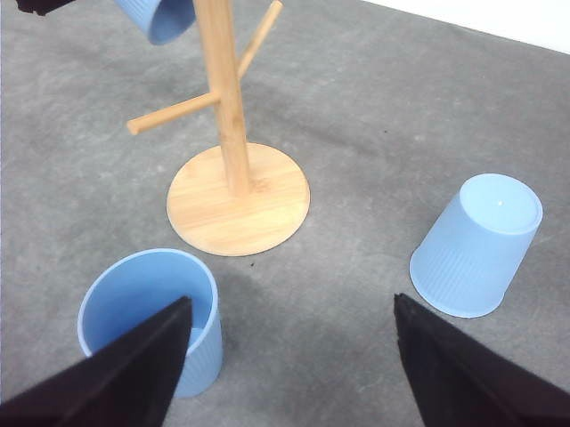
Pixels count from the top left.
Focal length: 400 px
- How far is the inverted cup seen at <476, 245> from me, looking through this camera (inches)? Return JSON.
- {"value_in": 11.5}
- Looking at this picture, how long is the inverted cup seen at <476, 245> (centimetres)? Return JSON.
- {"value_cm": 12.8}
